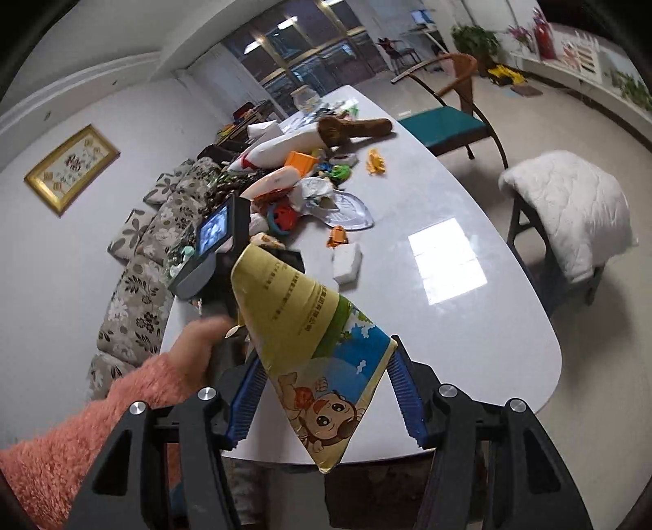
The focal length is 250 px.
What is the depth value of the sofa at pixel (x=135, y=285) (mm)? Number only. 1322
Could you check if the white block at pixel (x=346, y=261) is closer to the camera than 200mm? Nope.
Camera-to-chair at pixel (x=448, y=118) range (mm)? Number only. 918
